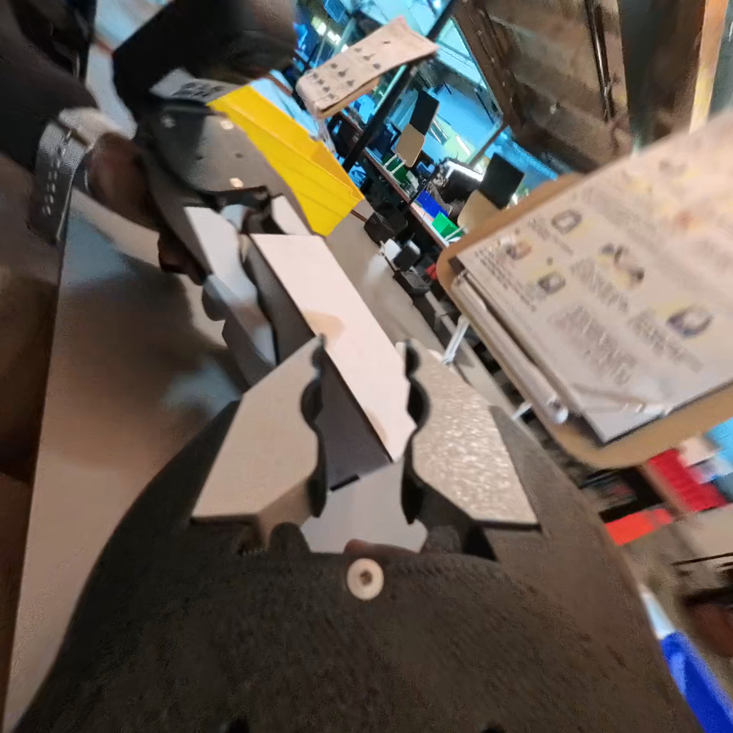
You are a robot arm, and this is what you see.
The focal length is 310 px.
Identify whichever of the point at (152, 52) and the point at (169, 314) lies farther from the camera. the point at (169, 314)
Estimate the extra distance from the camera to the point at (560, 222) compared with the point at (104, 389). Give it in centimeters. 21.2 cm
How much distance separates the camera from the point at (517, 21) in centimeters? 471.1 cm
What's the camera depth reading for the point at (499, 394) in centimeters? 71.4 cm
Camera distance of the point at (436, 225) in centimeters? 239.8 cm
